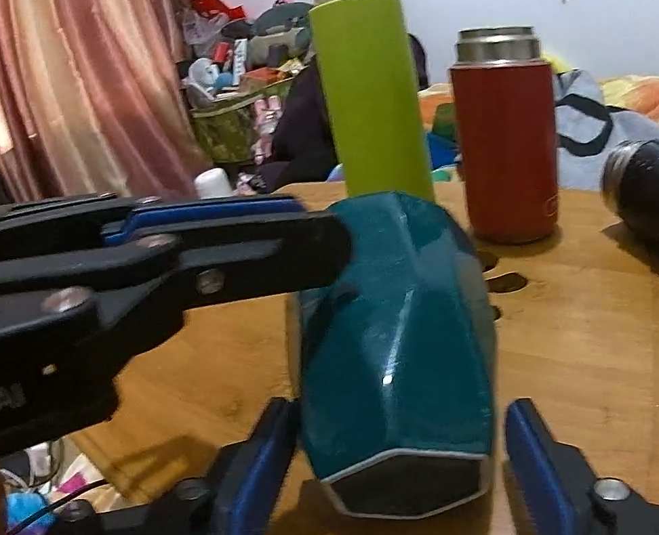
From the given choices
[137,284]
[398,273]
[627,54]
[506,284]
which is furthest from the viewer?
[627,54]

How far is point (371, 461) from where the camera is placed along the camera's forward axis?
8.8cm

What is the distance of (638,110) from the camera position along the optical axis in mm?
649

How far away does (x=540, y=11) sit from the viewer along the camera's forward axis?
129.2 centimetres

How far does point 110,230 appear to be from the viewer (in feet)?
0.339

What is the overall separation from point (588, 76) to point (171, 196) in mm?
1780

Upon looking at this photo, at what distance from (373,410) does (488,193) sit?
0.179m

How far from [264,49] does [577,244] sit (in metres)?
1.968

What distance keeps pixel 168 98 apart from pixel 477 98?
1987 millimetres

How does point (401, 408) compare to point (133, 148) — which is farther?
point (133, 148)

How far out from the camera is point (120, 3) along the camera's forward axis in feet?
4.947

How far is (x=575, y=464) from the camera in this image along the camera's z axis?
7.5cm

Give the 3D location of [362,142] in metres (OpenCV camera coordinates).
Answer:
(0.020, -0.083, 0.270)

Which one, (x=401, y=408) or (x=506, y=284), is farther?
(x=506, y=284)

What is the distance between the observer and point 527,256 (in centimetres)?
22.2

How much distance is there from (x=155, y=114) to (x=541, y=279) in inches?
77.96

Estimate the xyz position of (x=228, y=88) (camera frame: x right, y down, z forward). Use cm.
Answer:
(-49.6, -84.3, 181.9)

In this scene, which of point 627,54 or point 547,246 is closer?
point 547,246

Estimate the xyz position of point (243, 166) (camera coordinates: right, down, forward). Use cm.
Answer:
(-43.5, -49.7, 200.9)

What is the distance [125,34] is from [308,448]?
2089 mm

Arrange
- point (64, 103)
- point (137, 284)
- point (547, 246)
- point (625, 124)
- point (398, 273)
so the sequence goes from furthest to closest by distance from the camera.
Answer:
point (64, 103), point (625, 124), point (547, 246), point (398, 273), point (137, 284)

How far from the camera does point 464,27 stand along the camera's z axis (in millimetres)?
1508

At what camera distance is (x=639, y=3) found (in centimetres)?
102.4
